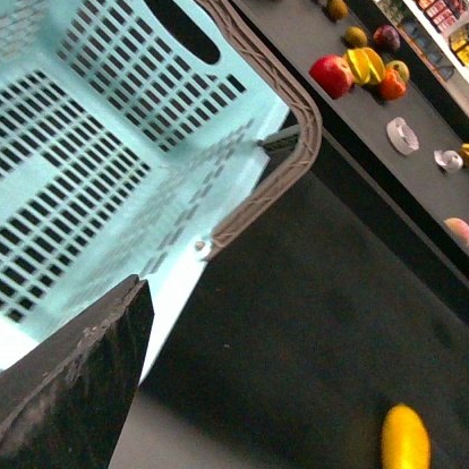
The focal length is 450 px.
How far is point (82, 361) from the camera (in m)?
0.071
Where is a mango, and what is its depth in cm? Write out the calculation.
Position in the image: (404, 438)
Endpoints: (381, 436), (428, 436)
Size in pixels = 428 - 381 = 47 px
Real size ~ 6.9 cm
Distance = focal length * real size / size in pixels = 450 * 6.9 / 47 = 66.1 cm
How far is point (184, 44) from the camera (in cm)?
48.7
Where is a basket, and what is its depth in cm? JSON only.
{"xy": [49, 141], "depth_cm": 48.4}
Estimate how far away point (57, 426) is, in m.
0.066
